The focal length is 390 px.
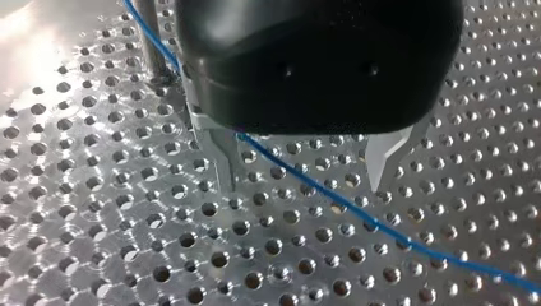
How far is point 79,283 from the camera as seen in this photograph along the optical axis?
18.7cm

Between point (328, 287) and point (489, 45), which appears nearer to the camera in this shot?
point (328, 287)

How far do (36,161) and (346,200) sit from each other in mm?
174

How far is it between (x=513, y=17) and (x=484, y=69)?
77mm

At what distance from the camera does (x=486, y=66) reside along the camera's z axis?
0.29m

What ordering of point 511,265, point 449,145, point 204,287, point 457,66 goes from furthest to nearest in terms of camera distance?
point 457,66, point 449,145, point 511,265, point 204,287

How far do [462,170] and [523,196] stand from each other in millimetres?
39

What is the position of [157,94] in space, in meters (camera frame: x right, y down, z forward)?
(-0.075, -0.045, 0.247)

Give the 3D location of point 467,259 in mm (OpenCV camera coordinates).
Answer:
(105, 52, 213)

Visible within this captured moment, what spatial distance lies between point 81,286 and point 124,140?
0.273 feet

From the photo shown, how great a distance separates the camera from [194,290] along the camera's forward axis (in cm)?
19.1

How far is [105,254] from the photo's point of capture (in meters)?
0.20

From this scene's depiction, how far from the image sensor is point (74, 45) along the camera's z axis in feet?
0.85

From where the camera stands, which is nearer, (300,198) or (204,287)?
(204,287)

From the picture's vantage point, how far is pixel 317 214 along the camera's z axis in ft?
0.71

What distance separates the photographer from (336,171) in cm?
23.2

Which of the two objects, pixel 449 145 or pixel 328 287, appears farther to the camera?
pixel 449 145

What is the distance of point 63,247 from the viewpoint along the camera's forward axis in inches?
7.63

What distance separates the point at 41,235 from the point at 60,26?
0.492 ft

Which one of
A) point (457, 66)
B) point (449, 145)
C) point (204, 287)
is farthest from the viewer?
point (457, 66)

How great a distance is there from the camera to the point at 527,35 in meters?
0.31

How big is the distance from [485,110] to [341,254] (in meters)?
0.15

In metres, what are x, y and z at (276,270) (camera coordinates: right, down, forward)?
(0.001, 0.054, 0.199)
